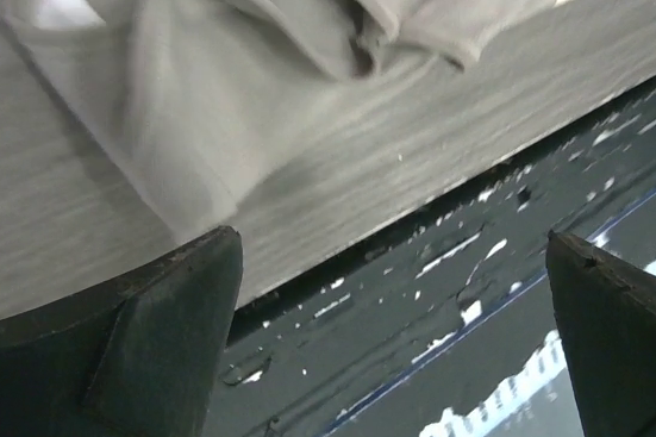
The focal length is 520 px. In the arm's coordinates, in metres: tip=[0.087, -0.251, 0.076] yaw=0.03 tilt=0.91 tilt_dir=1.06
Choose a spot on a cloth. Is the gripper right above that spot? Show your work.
Cloth: at (210, 8)
Going straight down, the gripper lands at: (305, 210)
Gap right in the image ~ -0.035 m
Gap up in the image ~ 0.071 m
Image right, in the arm's axes = (cos(yaw), sin(yaw)) = (cos(0.03), sin(0.03)) = (1.000, 0.030)
Image up, in the arm's axes = (-sin(yaw), cos(yaw)) = (-0.030, 1.000)
Move = gap right * image right + gap up * image up = -0.035 * (1.000, 0.030) + 0.071 * (-0.030, 1.000) = (-0.037, 0.070) m
Goal = tip + move = (0.087, -0.251) + (-0.037, 0.070) = (0.050, -0.181) m
Distance to move = sqrt((-0.037)**2 + 0.070**2) = 0.079 m
Lined up (within 0.02 m)? 0.079 >= 0.02, so no
